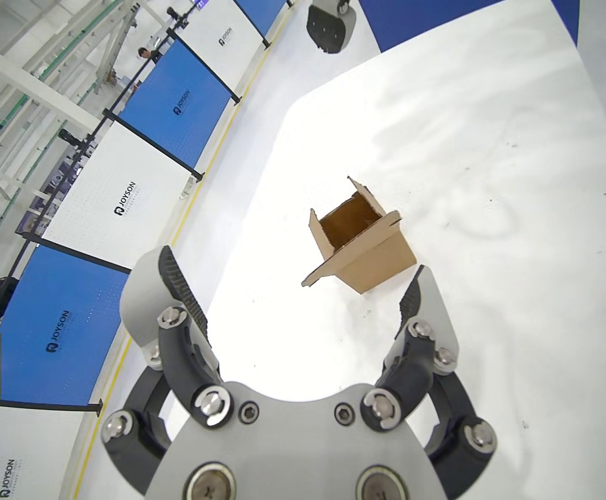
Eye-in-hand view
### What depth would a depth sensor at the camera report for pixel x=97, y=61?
About 5.49 meters

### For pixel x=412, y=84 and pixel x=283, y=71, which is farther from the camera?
Pixel x=283, y=71

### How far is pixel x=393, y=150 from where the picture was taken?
About 0.36 meters

